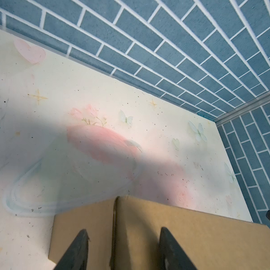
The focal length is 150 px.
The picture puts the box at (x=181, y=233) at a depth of 113mm.
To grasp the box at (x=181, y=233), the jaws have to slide right.
